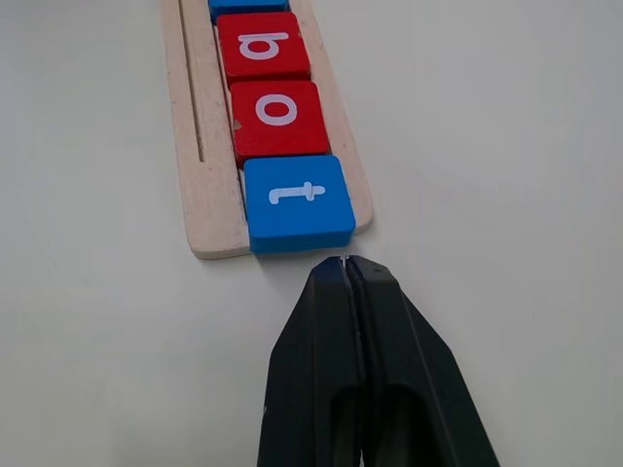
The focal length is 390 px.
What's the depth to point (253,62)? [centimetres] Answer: 14.7 cm.
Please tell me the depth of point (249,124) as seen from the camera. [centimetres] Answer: 13.7 cm.
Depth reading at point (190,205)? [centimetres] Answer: 13.1 cm.
